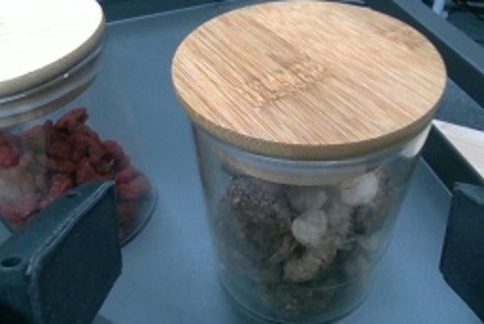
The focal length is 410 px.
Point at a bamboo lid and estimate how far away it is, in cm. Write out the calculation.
Pixel: (311, 78)
Endpoints: (174, 79), (445, 79)
Size in pixels = 445 - 174 = 271 px
Physical size ~ 6.3 cm
Distance = focal length * physical size / size in pixels = 410 * 6.3 / 271 = 9.5 cm
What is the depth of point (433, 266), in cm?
15.9
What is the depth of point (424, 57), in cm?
10.0
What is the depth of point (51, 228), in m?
0.073
